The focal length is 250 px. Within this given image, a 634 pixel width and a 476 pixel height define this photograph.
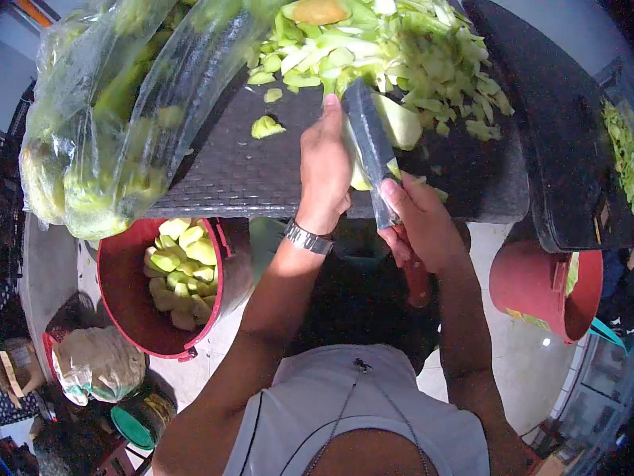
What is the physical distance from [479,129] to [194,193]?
1.570 feet

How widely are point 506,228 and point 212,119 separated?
54.25 inches

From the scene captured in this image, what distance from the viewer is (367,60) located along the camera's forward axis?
11.87 inches

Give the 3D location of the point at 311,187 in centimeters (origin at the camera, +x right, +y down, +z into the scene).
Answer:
(-0.5, -5.3, 25.1)

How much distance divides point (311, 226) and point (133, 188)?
8.80 inches

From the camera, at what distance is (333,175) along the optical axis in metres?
0.237

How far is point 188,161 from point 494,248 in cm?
131.5

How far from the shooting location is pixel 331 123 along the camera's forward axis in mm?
232

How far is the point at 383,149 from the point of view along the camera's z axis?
268 millimetres

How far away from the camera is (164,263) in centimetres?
68.2

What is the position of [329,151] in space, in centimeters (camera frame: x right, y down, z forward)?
(1.3, -8.5, 23.2)

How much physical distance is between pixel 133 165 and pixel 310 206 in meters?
0.217

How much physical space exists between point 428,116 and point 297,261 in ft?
0.966

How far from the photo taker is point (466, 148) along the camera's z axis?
0.322 m

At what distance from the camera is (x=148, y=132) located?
22.0 cm

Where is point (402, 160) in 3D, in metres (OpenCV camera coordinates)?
(0.121, -0.108, 0.319)

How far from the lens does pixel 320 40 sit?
11.19 inches

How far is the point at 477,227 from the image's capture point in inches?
40.77
